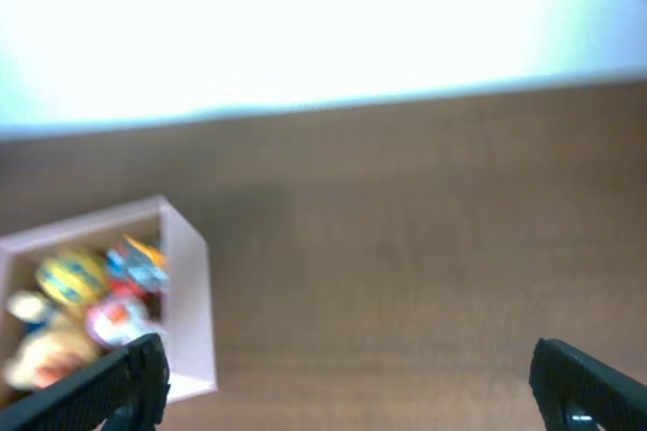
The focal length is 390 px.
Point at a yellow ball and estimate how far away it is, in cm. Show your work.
Position in the image: (70, 273)
Edge pixels: (72, 251), (72, 305)
Size in the image = 305 - 251 = 54 px
True size ≈ 6.1 cm
Distance = focal length · true size / size in the image = 390 · 6.1 / 54 = 44.1 cm
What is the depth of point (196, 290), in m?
0.44
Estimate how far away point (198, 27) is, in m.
0.52
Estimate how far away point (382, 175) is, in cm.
55.0
